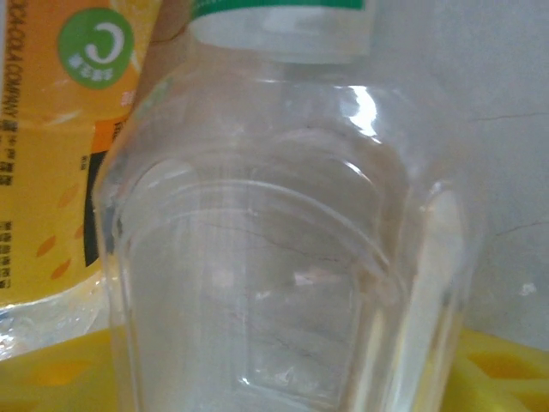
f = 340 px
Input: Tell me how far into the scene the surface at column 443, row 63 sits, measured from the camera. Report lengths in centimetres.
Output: Approximately 7.8 centimetres
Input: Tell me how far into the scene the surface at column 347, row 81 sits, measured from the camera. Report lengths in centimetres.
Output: Approximately 8.4 centimetres
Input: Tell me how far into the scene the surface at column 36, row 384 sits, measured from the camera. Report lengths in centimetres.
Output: Approximately 6.1 centimetres
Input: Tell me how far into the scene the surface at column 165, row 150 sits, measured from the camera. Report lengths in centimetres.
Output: Approximately 10.1 centimetres
